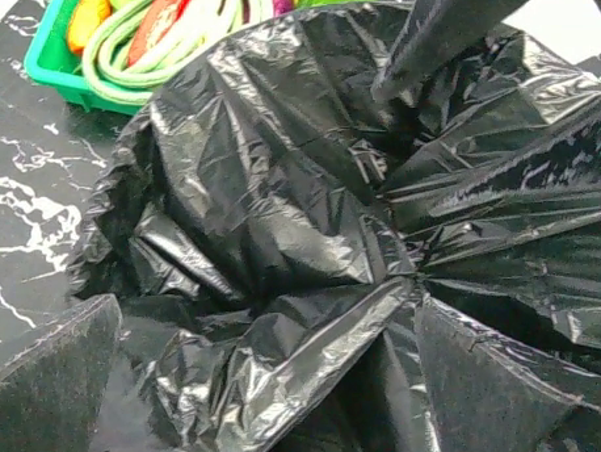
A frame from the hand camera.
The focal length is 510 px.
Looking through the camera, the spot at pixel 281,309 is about 20 cm away.
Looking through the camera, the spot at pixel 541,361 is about 10 cm away.
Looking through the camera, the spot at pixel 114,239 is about 20 cm away.
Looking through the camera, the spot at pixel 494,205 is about 24 cm away.
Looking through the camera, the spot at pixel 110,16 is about 48 cm away.
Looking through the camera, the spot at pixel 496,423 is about 10 cm away.
